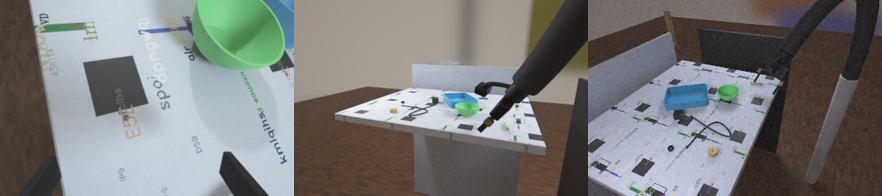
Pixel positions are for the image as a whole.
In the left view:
Query: How far does the tray lie from the point of view of this shot? I need it in centimeters. Return JSON.
Result: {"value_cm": 19.6}
Query: For the tool to point directly at the tray, does it move up or down in the camera picture? Return JSON.
Result: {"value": "up"}
Query: Determine, in the wrist camera frame, whether the TCP must shift up or down to point straight at the bowl. Return JSON.
Result: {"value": "up"}
Query: If the end effector travels 29cm straight along where it's pointed, does it stop short of the bowl? Return JSON.
Result: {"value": false}
Query: Sideways adjustment for the bowl? I need it in centimeters. Return JSON. Count right as positive.
Result: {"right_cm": 12.4}
Query: Figure out whether the tray lies left or right of the hand. Return JSON.
Result: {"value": "right"}
